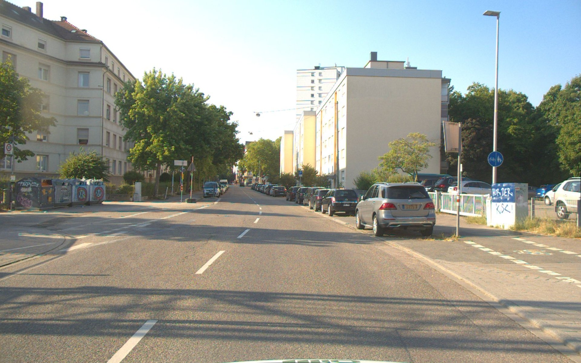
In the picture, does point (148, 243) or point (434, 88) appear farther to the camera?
point (434, 88)

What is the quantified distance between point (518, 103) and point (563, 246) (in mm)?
70574

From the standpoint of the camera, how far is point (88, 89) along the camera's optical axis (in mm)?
54302

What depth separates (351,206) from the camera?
27032mm

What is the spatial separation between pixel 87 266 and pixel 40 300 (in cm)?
268

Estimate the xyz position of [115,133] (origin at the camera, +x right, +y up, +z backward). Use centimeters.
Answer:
(-2225, 527, -6041)

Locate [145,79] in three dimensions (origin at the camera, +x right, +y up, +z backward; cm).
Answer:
(-1300, 823, -4246)

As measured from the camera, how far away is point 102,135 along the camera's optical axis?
54.5 m

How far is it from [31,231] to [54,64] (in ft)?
138

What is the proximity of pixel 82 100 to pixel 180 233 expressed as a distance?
44.5 meters

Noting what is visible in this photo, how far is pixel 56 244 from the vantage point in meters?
12.7

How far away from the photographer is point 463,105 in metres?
68.2

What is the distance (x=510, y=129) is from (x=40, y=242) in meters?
59.6

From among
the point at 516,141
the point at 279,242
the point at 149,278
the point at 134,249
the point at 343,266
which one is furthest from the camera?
the point at 516,141

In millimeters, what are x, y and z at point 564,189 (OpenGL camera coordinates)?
(11521, -451, -20875)

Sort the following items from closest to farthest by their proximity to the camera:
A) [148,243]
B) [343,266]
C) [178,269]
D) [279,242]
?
[178,269] < [343,266] < [148,243] < [279,242]

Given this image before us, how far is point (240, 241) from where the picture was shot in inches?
537

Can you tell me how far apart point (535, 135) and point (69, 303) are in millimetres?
65736

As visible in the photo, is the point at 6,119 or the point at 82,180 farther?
the point at 82,180

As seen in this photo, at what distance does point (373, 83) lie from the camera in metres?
63.2

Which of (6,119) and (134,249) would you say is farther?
(6,119)

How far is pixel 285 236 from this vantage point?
15438 mm

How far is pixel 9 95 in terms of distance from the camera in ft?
88.6
